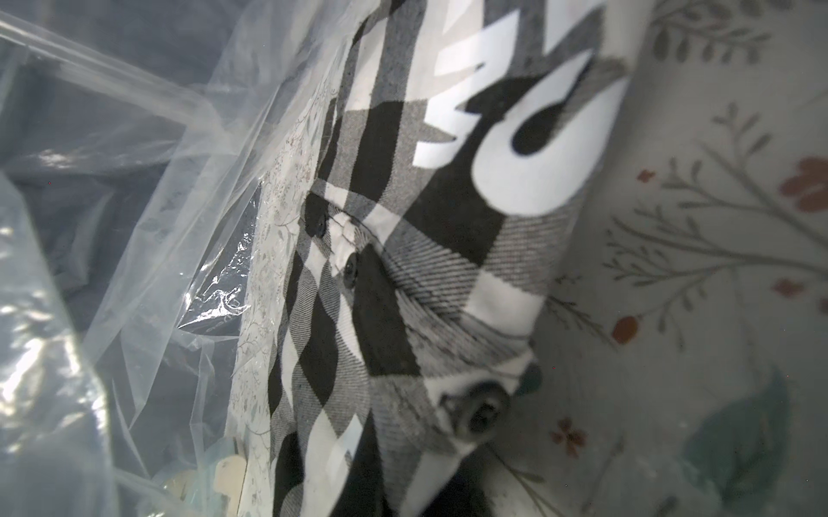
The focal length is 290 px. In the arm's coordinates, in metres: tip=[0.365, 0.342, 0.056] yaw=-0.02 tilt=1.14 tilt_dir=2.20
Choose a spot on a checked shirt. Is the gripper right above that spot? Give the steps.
Checked shirt: at (403, 269)
Spot straight below the gripper: (480, 409)
Gap right in the image ≈ 0.015 m (measured in the arm's xy plane; from this camera angle, the point appears left of the landing spot)
Gap up in the image ≈ 0.042 m
Image right, in the arm's axes = (cos(yaw), sin(yaw)) = (cos(-0.02), sin(-0.02)) = (1.000, -0.020)
Image up, in the arm's axes = (-sin(yaw), cos(yaw)) = (0.020, 1.000)
Move = gap right × image right + gap up × image up = 0.015 × (1.000, -0.020) + 0.042 × (0.020, 1.000) = (0.016, 0.042) m
Goal = tip + move = (0.365, 0.342) + (0.016, 0.042) = (0.381, 0.384) m
Length of the move = √(0.016² + 0.042²) = 0.045 m
Lined up (within 0.02 m)? 0.045 ≥ 0.02, so no
